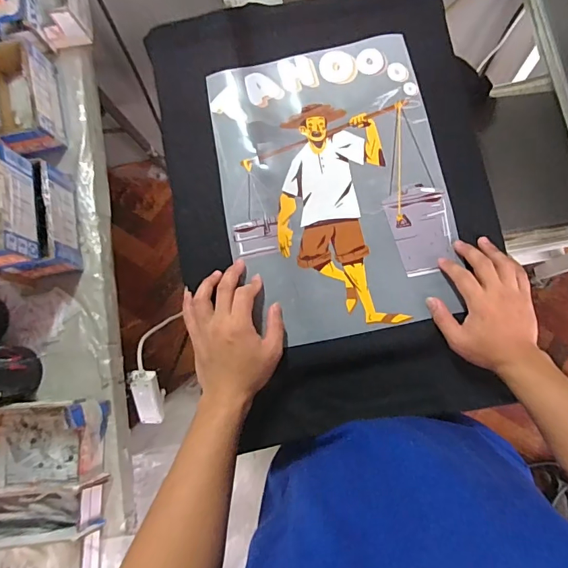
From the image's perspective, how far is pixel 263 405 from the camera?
0.528 metres

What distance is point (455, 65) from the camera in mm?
576

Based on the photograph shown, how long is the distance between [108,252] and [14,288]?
0.461 feet

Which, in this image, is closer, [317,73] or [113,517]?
[317,73]

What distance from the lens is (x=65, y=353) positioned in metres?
0.713

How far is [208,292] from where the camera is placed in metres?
0.527

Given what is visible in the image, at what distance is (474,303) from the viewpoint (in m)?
0.472

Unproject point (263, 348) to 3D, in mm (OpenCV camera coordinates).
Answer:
(-21, 72, 500)

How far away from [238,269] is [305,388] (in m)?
0.169

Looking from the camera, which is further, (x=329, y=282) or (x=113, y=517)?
(x=113, y=517)

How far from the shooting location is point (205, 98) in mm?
596

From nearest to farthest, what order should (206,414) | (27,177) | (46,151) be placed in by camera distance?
(206,414) → (27,177) → (46,151)

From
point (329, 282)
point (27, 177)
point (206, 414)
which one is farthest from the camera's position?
point (27, 177)

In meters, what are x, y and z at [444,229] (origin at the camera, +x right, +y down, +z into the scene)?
(0.206, -0.070, 0.531)

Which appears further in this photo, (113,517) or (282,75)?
(113,517)

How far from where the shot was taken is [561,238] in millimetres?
608

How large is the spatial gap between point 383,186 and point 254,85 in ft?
0.742

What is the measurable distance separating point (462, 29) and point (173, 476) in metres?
1.237

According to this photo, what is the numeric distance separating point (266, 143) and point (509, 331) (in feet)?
1.262

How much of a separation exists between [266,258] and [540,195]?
0.437 m

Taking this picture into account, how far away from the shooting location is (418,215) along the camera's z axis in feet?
1.765

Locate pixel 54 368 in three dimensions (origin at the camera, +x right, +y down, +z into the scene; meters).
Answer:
(-0.344, 0.128, 0.711)

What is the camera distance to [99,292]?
0.718 metres
